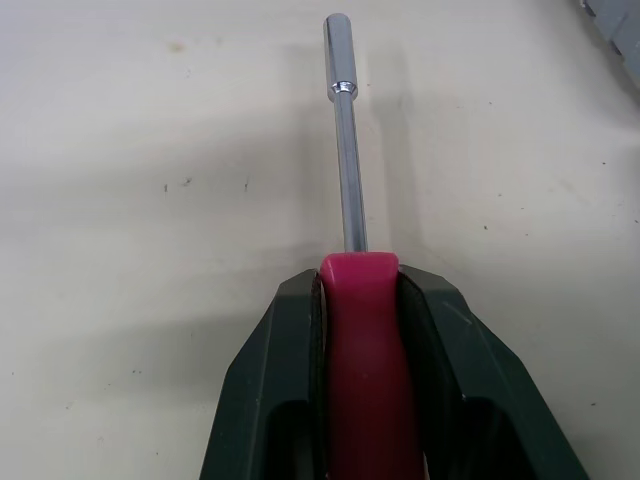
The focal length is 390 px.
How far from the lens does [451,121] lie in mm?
122

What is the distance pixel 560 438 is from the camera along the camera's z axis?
5.5 centimetres

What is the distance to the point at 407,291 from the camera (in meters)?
0.09

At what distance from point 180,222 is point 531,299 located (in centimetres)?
9.6

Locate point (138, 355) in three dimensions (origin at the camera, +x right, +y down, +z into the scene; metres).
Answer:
(-0.046, 0.027, 0.097)

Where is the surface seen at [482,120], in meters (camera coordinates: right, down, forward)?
(0.050, -0.039, 0.122)

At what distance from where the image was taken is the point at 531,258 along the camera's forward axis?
4.15 inches

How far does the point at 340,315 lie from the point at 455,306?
24 millimetres

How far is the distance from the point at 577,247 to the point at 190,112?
0.12 meters

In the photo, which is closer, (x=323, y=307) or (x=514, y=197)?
(x=323, y=307)

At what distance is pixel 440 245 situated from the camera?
4.21 inches

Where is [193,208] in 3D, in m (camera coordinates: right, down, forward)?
(-0.037, -0.011, 0.111)

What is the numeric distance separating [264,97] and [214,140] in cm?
2.2

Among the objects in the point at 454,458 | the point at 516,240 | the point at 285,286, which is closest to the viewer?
the point at 454,458

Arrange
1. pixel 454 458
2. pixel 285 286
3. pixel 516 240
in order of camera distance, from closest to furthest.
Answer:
pixel 454 458, pixel 285 286, pixel 516 240

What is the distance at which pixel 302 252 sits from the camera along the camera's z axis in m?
0.11

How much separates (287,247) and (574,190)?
8.4 cm

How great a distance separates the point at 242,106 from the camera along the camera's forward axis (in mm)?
124

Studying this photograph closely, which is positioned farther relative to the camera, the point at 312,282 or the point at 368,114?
the point at 368,114

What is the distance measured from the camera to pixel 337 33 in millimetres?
111

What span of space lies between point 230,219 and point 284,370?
58mm

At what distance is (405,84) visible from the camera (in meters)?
0.13
